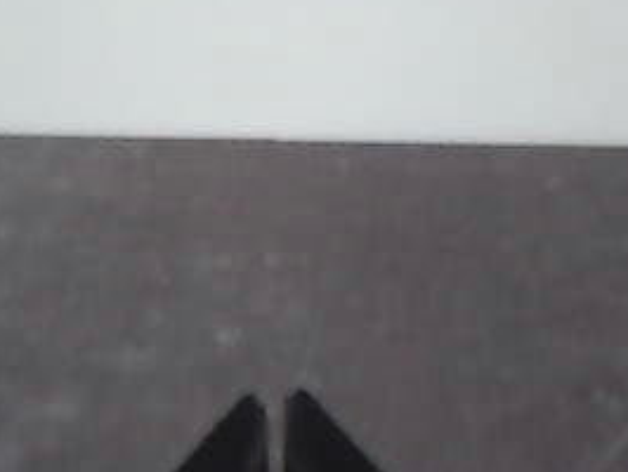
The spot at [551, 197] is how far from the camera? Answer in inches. 26.4 inches
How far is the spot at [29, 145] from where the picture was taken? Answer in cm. 73.2 centimetres
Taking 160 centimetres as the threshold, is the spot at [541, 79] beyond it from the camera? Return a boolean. false
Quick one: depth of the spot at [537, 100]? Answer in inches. 29.0 inches
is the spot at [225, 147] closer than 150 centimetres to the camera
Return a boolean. true
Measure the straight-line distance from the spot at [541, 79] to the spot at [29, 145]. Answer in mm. 357 millimetres
